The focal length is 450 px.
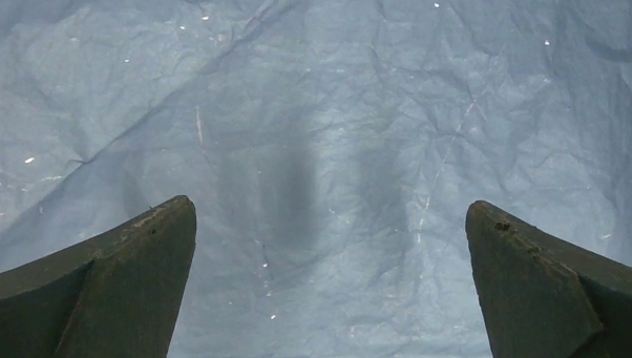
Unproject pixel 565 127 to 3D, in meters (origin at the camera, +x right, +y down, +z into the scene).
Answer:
(0.147, -0.030, 0.257)

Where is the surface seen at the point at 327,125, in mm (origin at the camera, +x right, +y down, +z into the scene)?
(7, -30, 254)

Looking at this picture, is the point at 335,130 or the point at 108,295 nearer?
the point at 108,295

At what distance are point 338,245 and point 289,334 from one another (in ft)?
0.18

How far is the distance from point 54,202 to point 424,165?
20.1 cm

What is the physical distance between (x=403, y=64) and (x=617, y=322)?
0.687 ft

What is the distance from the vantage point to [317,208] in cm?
25.1

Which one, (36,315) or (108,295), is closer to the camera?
(36,315)

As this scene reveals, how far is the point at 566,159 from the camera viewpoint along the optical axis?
10.10 inches

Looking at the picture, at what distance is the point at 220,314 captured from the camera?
0.807 feet

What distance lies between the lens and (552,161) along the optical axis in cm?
25.6

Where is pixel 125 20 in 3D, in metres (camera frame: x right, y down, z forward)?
(-0.104, -0.087, 0.249)

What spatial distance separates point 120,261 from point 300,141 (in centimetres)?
16.2

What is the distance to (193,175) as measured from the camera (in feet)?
0.82

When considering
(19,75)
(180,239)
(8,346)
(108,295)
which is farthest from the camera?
(19,75)

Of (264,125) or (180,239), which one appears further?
(264,125)

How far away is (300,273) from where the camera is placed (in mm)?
249

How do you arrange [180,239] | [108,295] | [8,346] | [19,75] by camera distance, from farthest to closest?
1. [19,75]
2. [180,239]
3. [108,295]
4. [8,346]

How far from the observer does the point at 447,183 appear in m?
0.26

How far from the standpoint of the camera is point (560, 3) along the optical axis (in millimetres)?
263

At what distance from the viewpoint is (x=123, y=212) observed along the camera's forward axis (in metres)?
0.25

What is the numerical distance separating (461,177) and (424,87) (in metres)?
0.06

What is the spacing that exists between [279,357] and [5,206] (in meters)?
0.17
